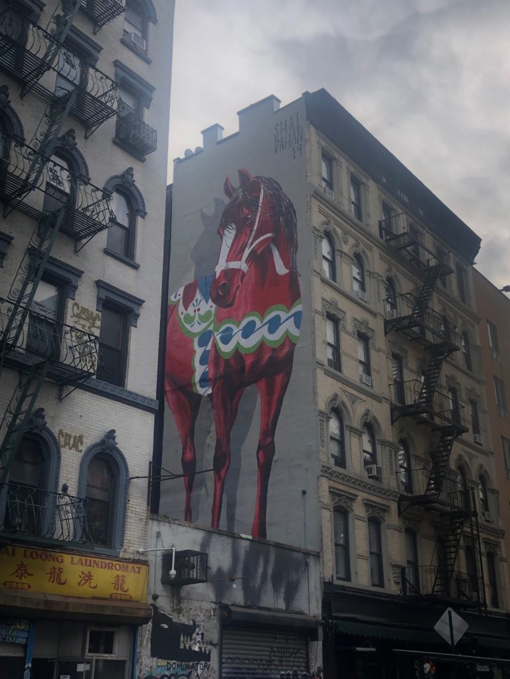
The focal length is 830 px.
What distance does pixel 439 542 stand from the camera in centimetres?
3344

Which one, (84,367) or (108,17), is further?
(108,17)

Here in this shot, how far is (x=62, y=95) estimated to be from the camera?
67.3 ft

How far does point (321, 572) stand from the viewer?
25766 millimetres

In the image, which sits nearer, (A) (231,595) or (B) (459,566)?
(A) (231,595)

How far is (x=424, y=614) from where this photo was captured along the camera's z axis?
30.6m

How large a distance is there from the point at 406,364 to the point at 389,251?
501 centimetres

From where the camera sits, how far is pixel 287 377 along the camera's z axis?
1158 inches

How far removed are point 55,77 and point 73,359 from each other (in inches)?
305

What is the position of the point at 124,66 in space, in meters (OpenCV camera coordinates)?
(-3.74, -7.83, 23.73)

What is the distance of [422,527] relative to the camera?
3253cm

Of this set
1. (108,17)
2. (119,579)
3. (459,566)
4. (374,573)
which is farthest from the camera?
(459,566)

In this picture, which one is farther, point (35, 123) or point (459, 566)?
point (459, 566)

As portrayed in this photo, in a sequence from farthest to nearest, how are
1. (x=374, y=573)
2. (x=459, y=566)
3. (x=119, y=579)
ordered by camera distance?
1. (x=459, y=566)
2. (x=374, y=573)
3. (x=119, y=579)

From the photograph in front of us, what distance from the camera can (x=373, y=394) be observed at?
104 ft

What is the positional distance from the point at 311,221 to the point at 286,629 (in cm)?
1493

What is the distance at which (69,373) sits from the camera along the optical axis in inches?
724

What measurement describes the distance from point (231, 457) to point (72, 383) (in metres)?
12.3

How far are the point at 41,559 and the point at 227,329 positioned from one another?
16.1 m

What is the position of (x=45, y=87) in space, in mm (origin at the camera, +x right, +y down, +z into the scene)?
(-5234, -6312, 20703)

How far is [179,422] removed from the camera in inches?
1273

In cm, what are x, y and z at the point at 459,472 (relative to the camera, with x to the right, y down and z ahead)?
(922, 601, 3744)

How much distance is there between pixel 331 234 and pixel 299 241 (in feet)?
6.28
